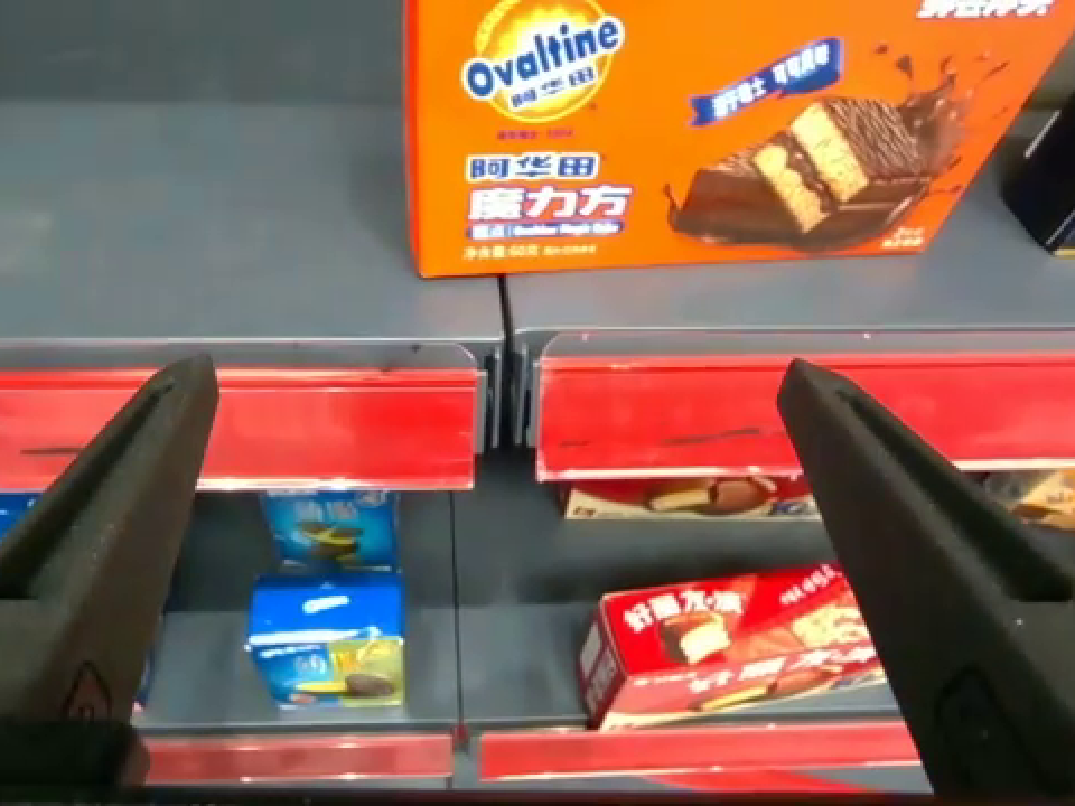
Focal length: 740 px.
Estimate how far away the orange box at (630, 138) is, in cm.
22.0
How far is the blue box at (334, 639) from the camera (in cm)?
45.2
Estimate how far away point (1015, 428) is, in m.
0.232
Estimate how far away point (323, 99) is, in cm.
30.8
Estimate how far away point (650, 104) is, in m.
0.199
